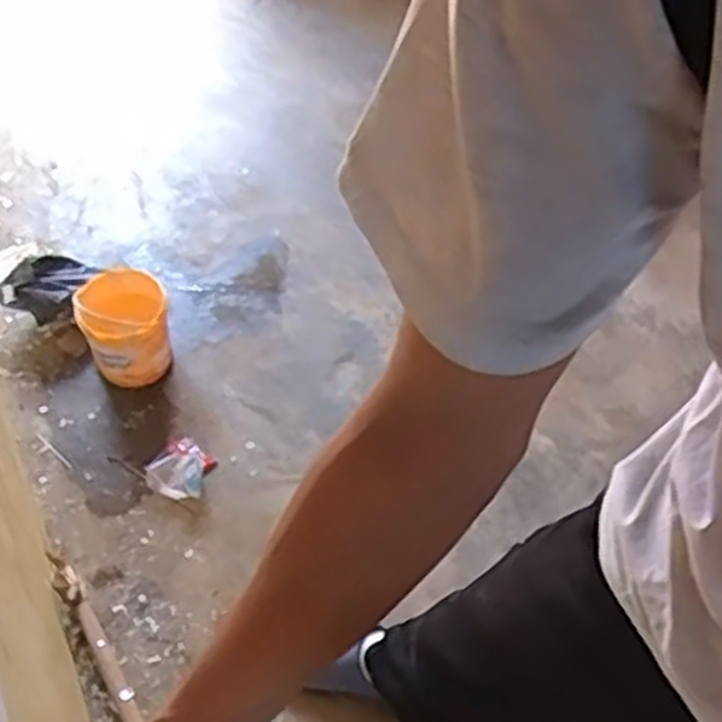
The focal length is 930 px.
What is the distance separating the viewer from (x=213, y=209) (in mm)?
1854

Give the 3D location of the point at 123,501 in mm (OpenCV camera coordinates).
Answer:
(-392, 231, 1474)

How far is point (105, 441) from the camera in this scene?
5.051 ft

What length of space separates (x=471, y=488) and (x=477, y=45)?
0.713 ft

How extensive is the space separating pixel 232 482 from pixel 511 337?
1.20 metres

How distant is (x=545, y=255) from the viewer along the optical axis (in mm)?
344

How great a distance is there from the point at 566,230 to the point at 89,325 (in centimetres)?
123.7

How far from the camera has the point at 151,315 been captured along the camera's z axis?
4.956 ft

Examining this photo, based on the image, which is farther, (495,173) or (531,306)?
(531,306)

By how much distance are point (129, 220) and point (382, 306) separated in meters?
0.54

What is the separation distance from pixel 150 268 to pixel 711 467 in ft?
4.63

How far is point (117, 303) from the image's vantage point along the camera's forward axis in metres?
1.50

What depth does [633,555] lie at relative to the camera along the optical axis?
552 mm

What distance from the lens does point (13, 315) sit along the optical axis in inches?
65.10

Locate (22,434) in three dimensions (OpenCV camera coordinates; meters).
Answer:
(-0.577, 0.124, 1.521)

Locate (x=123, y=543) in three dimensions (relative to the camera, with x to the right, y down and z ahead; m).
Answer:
(-0.382, 0.294, 1.433)

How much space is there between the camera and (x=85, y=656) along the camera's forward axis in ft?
4.30

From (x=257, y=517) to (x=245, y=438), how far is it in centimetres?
14.5

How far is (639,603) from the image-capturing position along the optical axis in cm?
54.8
